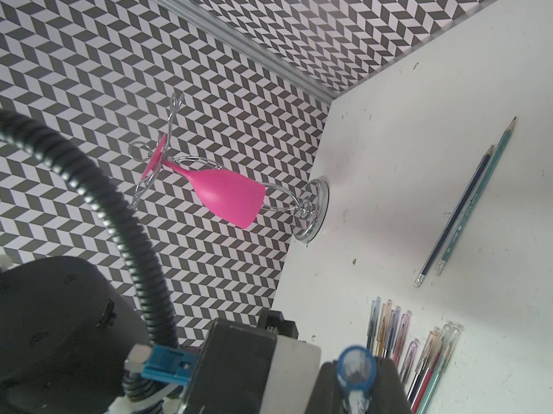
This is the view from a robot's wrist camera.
From this vantage point, how far off is pixel (x=363, y=230)?
45.6 cm
Work out how far pixel (x=461, y=19) is from the camera's viewpoint.
39.5 cm
Which is closer to where the photo was taken from, pixel (x=403, y=312) or pixel (x=199, y=5)?
pixel (x=403, y=312)
